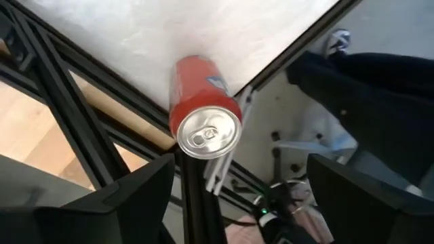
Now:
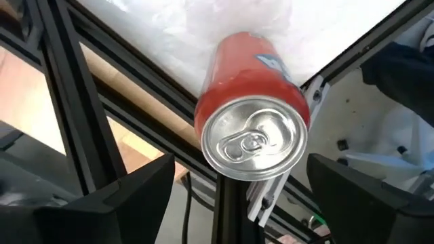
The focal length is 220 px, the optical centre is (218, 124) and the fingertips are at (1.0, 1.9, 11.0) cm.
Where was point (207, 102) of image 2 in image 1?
[179, 111]
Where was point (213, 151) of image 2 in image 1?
[185, 142]
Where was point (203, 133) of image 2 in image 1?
[178, 131]
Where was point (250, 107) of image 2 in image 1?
[206, 112]
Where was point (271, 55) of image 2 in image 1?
[216, 77]
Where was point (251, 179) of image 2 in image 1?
[209, 158]
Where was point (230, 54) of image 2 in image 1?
[188, 74]
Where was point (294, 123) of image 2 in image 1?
[233, 120]
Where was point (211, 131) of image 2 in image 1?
[183, 129]
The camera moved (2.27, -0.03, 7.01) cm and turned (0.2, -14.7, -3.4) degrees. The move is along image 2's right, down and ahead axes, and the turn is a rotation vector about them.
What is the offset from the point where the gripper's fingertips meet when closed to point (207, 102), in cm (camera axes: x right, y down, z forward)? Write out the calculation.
In image 1: (179, 111)
Lens distortion: small
Without the rotation = (179, 111) rotated by (-0.2, 14.7, 3.4) degrees = (237, 111)
Disparity in x = 237 − 207 = 30 px
Pixels from centre = 237 − 218 = 19 px
Depth = (focal length × move right − pixels from centre × move ahead) ÷ disparity = (220 × 2.27 − 19 × 7.01) ÷ 30 = (499.4 − 133.19) ÷ 30 = 366.21 ÷ 30 = 12.2 cm
Right of the camera = (x − centre x) × depth ÷ focal length = (207 − 218) × 12.2 ÷ 220 = -0.6 cm
Down from the camera = (y − centre y) × depth ÷ focal length = (102 − 124) × 12.2 ÷ 220 = -1.2 cm
From the fingertips = (right, down, depth) − fingertips = (-0.6, -1.2, 12.2) − (1.0, 1.9, 11.0) = (-1.6, -3.1, 1.2) cm
Would the fingertips close on that exact spot? no
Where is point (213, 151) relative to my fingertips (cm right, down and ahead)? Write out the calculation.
In image 1: (185, 142)
Lens distortion: small
Without the rotation = (185, 142) rotated by (-0.2, 14.7, 3.4) degrees = (241, 142)
Disparity in x = 241 − 213 = 28 px
Pixels from centre = 241 − 218 = 23 px
Depth = (focal length × move right − pixels from centre × move ahead) ÷ disparity = (220 × 2.27 − 23 × 7.01) ÷ 28 = (499.4 − 161.23) ÷ 28 = 338.17 ÷ 28 = 12.1 cm
Right of the camera = (x − centre x) × depth ÷ focal length = (213 − 218) × 12.1 ÷ 220 = -0.3 cm
Down from the camera = (y − centre y) × depth ÷ focal length = (151 − 124) × 12.1 ÷ 220 = 1.5 cm
From the fingertips = (right, down, depth) − fingertips = (-0.3, 1.5, 12.1) − (1.0, 1.9, 11.0) = (-1.3, -0.4, 1.1) cm
Would the fingertips close on that exact spot? maybe
